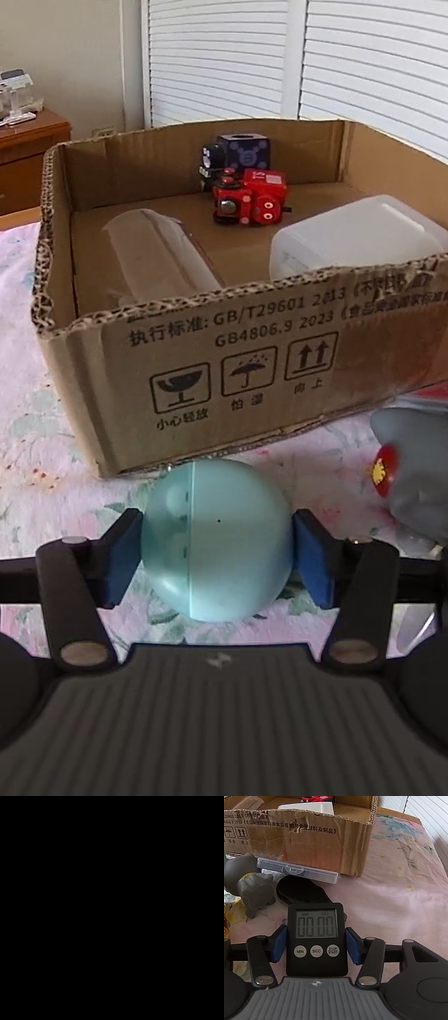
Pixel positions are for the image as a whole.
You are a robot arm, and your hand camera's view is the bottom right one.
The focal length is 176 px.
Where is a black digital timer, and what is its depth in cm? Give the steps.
Position in the image: (317, 939)
Opposite edges: (286, 938), (345, 937)
Size in pixels = sqrt((345 - 286)**2 + (938 - 937)**2) = 59 px
Real size ~ 3.9 cm
Distance from the camera = focal length * real size / size in pixels = 176 * 3.9 / 59 = 11.6 cm
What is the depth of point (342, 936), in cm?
11.0
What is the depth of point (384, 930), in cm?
16.8
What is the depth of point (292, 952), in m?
0.107
